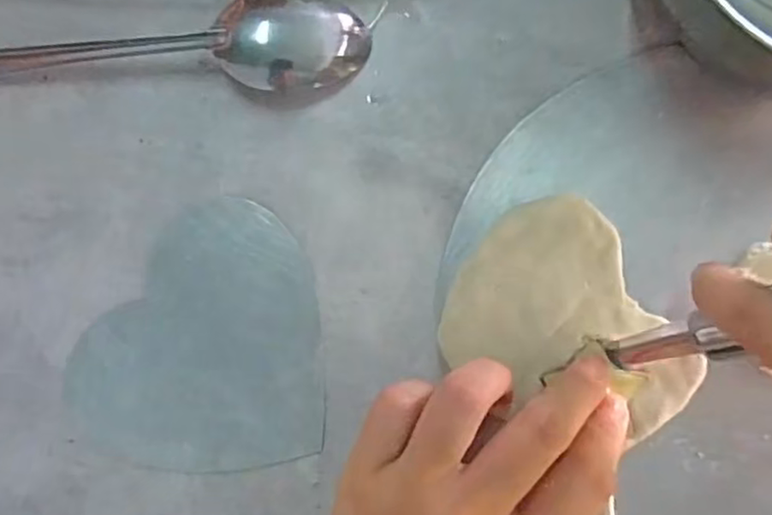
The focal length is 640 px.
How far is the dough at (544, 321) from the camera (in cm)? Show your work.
Endpoints: (477, 246), (677, 414)
Actual size ≈ 9.4 cm
Size in pixels = √((677 - 477)² + (414 - 246)²) = 261 px
Depth = focal length × actual size / size in pixels = 640 × 9.4 / 261 = 23.0 cm
